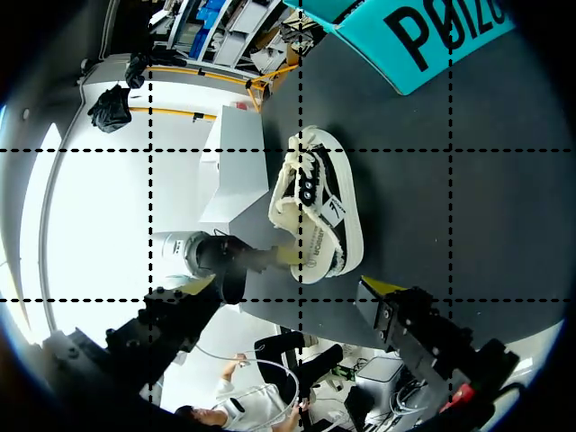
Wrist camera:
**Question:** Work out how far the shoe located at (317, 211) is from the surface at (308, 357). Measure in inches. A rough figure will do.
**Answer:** approximately 71 in

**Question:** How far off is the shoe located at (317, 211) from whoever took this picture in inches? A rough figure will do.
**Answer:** approximately 10 in

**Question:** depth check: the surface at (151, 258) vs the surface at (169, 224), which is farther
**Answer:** the surface at (169, 224)

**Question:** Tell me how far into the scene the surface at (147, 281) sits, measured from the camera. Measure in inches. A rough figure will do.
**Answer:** approximately 46 in

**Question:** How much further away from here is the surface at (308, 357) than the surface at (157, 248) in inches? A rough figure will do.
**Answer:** approximately 43 in

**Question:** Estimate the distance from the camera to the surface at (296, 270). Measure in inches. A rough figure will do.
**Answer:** approximately 11 in

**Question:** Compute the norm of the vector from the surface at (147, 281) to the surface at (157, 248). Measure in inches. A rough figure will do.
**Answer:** approximately 51 in

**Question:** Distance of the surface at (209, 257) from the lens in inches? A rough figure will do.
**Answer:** approximately 11 in

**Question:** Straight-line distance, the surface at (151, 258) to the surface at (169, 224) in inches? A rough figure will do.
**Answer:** approximately 50 in

